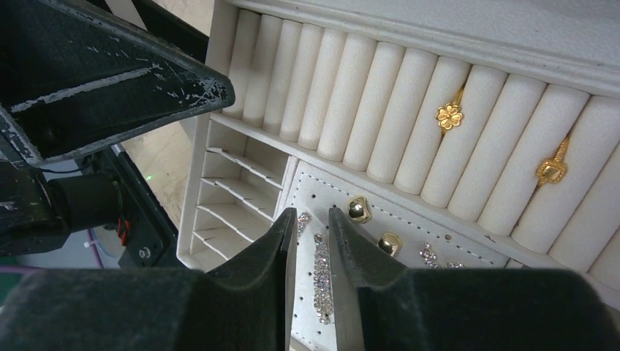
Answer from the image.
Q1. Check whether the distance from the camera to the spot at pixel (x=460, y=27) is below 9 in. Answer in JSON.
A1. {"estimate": true}

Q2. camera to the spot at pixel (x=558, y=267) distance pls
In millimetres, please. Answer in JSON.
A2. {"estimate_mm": 119}

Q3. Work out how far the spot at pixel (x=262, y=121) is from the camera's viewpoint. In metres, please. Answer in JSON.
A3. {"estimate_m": 0.181}

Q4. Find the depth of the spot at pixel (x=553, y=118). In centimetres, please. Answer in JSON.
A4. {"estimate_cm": 11.2}

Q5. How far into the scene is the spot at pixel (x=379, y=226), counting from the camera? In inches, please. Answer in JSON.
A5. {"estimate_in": 5.7}

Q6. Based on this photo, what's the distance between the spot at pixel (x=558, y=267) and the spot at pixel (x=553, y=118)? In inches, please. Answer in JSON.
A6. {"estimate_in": 2.2}

